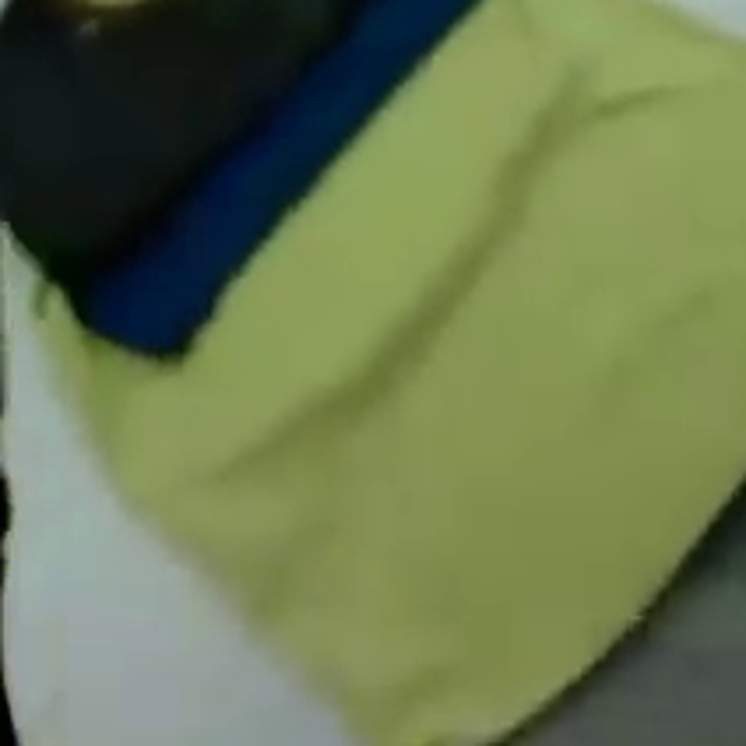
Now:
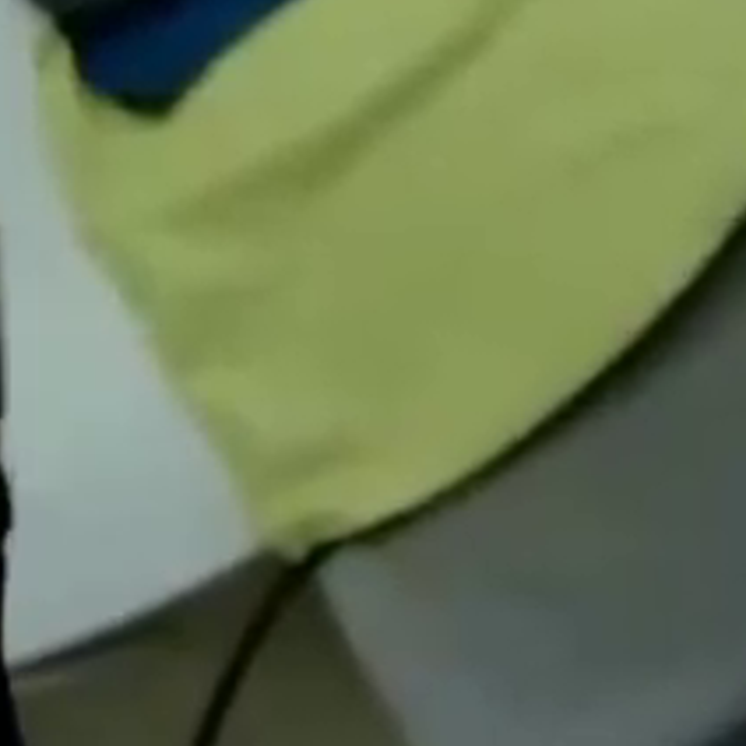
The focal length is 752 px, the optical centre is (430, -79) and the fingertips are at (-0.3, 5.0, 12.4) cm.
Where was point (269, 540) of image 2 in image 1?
out of view
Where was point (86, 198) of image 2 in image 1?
[118, 461]
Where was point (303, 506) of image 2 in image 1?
[420, 731]
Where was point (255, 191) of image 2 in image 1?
[293, 435]
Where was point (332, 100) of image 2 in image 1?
[357, 326]
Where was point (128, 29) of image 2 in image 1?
[124, 264]
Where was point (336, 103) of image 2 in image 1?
[361, 330]
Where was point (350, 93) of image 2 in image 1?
[374, 316]
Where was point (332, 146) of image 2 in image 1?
[366, 376]
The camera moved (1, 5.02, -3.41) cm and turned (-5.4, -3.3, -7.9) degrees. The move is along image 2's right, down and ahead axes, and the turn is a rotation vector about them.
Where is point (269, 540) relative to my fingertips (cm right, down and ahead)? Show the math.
Match in image 1: out of view, so can't triangulate
Estimated depth ≈ 17.5 cm
Right of the camera ≈ -5.2 cm
Down from the camera ≈ 19.8 cm
From the fingertips = (right, down, depth) - fingertips = (-5.2, 19.8, 17.5) - (-0.3, 5.0, 12.4) = (-4.9, 14.8, 5.1) cm
Between the fingers? no
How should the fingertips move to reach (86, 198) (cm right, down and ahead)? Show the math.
Match in image 1: (118, 461)
Lens distortion: too large to triangulate
Estimated depth ≈ 26.0 cm
Right of the camera ≈ -13.6 cm
Down from the camera ≈ 11.0 cm
From the fingertips = (right, down, depth) - fingertips = (-13.6, 11.0, 26.0) - (-0.3, 5.0, 12.4) = (-13.3, 6.0, 13.6) cm
Between the fingers? no
